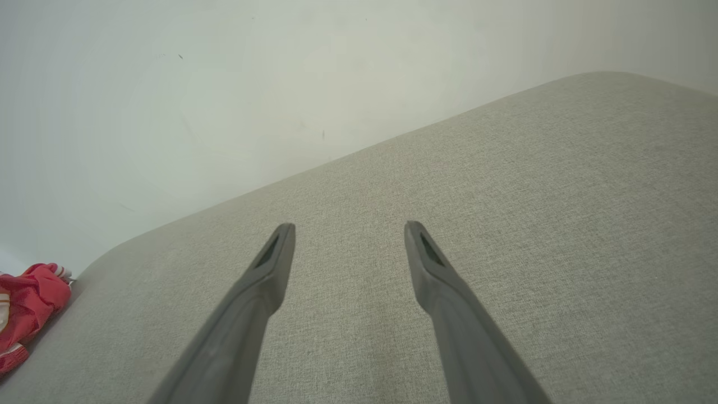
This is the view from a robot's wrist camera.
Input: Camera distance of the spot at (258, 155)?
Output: Approximately 0.62 m
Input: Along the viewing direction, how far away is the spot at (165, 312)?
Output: Approximately 0.29 m
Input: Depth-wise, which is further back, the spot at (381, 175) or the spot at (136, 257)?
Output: The spot at (136, 257)
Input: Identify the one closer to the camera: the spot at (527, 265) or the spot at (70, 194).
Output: The spot at (527, 265)
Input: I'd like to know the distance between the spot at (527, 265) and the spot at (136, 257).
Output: Approximately 0.55 m
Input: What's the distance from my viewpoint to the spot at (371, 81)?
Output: Approximately 0.53 m
